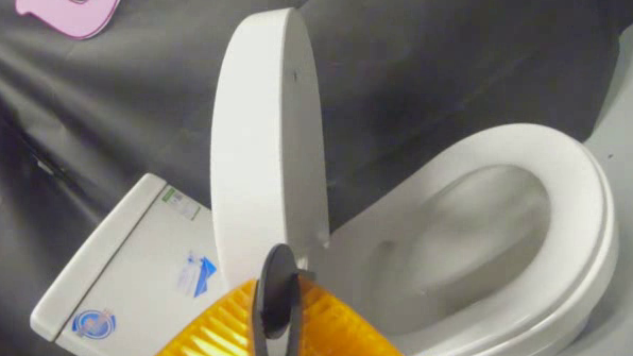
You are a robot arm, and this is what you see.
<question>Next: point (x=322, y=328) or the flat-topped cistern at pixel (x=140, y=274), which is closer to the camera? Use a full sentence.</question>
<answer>Out of point (x=322, y=328) and the flat-topped cistern at pixel (x=140, y=274), closest to the camera is point (x=322, y=328).</answer>
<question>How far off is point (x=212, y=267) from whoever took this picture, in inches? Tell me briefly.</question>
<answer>Point (x=212, y=267) sits 20 inches from the camera.</answer>
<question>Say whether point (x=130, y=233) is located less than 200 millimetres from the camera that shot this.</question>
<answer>No</answer>
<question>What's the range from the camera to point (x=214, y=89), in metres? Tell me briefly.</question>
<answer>Point (x=214, y=89) sits 0.68 metres from the camera.</answer>
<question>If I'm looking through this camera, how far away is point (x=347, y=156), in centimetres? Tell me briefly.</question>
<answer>The camera is separated from point (x=347, y=156) by 75 centimetres.</answer>
